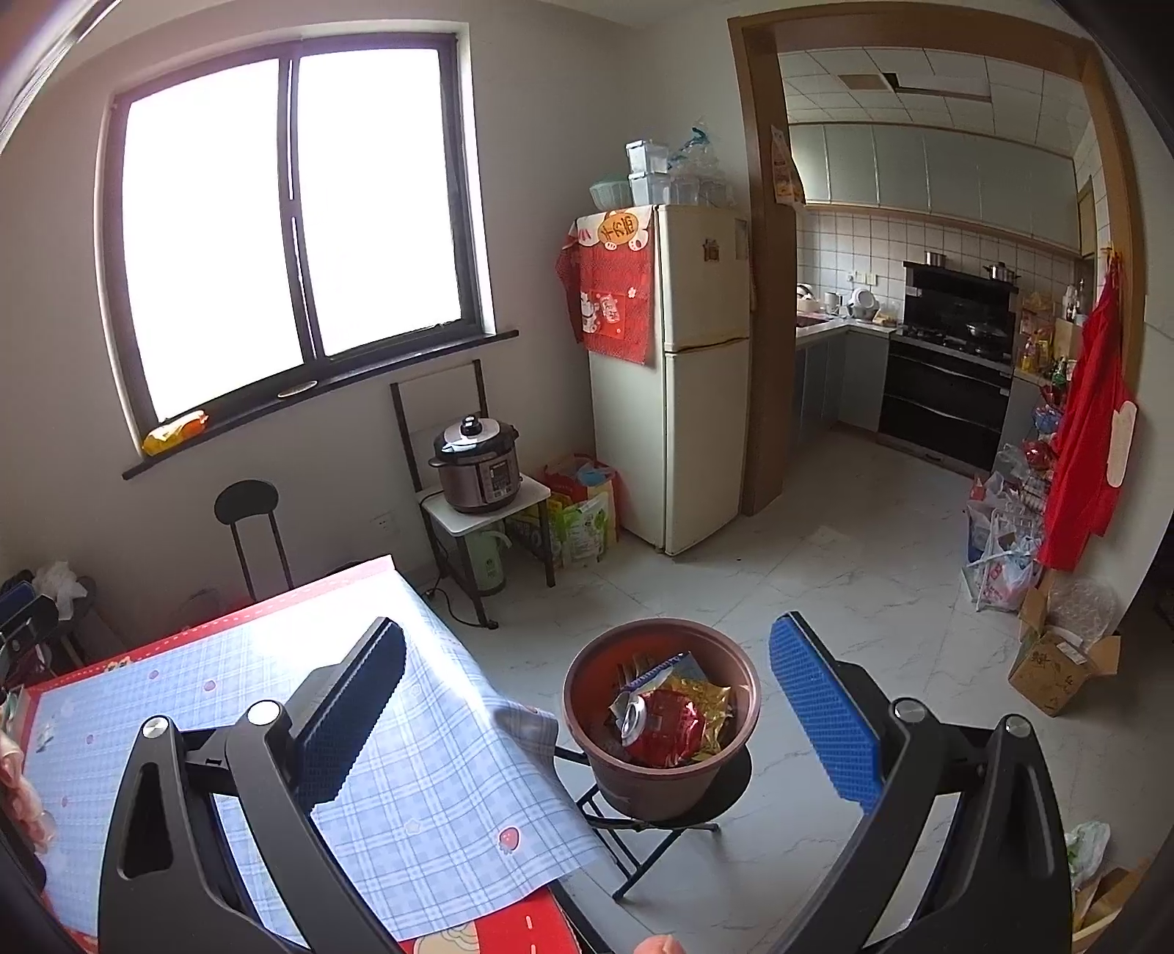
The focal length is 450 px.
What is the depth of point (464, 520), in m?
1.435
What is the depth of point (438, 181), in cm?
141.9
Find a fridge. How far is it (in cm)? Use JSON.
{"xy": [676, 375], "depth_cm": 147.0}
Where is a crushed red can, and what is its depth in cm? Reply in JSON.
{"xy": [646, 723], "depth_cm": 48.5}
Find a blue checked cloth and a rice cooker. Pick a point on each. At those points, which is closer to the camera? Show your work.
Blue checked cloth: at (367, 771), depth ≈ 40.6 cm
Rice cooker: at (478, 470), depth ≈ 137.3 cm
Comparison: 40.6 < 137.3
Closer to the camera: blue checked cloth
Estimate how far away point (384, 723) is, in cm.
46.7
